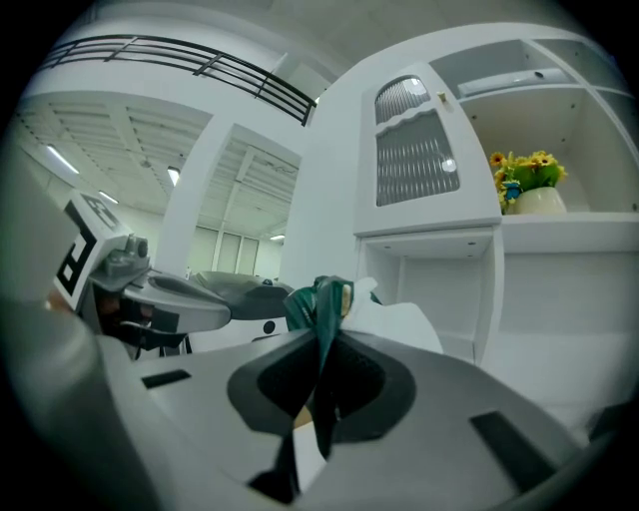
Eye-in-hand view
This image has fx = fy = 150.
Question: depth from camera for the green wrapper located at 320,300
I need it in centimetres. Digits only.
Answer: 11

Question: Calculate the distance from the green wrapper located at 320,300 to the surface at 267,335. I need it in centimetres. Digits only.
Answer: 56

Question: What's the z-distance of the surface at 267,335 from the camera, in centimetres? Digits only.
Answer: 54

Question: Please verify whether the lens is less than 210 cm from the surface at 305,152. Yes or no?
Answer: Yes.

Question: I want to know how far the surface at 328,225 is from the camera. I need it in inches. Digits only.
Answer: 36

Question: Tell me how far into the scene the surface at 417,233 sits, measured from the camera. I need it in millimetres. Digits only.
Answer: 259

